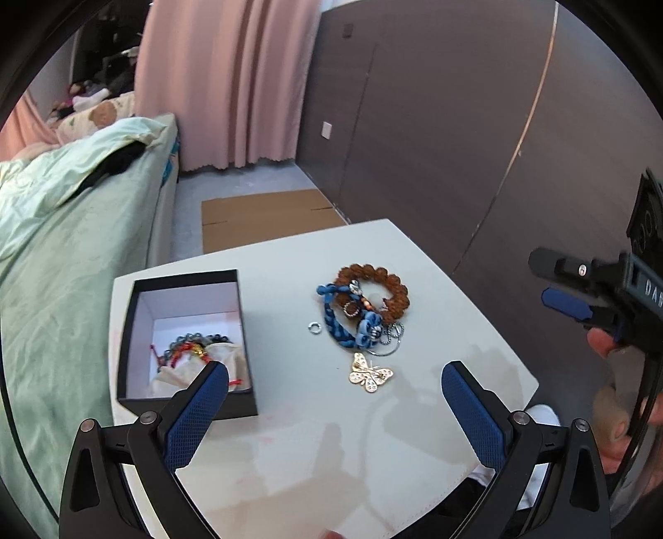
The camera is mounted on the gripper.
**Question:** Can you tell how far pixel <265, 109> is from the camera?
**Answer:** about 47.8 inches

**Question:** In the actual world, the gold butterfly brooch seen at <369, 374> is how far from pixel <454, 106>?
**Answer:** about 29.6 inches

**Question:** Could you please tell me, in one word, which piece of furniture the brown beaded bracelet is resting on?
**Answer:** Table

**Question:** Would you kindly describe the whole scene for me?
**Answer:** A white table in a bedroom holds an open dark box with beaded jewellery inside, and beside it lie a brown beaded bracelet, a braided blue band, a small ring and a gold butterfly ornament. Behind the table are a bed with pale green covers, a pink curtain and a dark wall, with a flat piece of cardboard on the floor. Two gripper fingers with blue pads reach in from the bottom, and a hand holding a black device is at the right.

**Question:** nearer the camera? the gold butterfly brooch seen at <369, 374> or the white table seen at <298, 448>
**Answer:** the white table

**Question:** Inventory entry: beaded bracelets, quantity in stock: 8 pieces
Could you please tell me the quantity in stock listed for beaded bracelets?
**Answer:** The listed quantity in stock is 8 pieces.

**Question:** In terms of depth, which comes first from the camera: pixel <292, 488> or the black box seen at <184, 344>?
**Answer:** pixel <292, 488>

